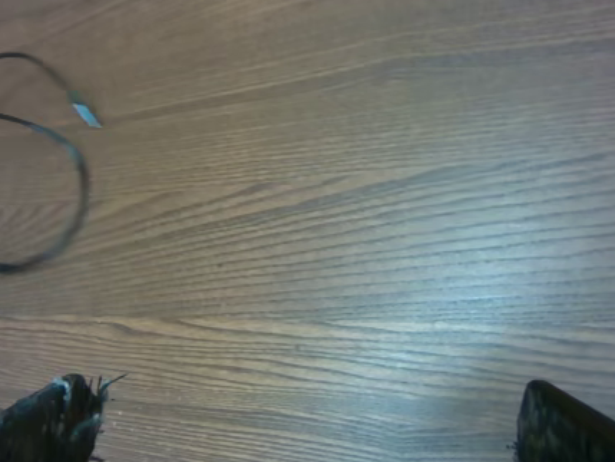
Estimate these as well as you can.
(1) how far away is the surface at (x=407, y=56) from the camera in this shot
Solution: The depth is 39.1 centimeters.
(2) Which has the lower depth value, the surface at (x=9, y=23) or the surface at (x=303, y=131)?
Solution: The surface at (x=303, y=131), by the look of it.
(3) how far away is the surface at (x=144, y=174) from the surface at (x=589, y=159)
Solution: It's about 38.9 centimeters.
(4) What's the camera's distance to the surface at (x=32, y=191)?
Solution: Its depth is about 51.6 centimeters.
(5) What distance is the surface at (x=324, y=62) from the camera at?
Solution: It's about 41.8 centimeters away.
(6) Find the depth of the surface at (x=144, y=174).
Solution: The depth is 46.5 centimeters.
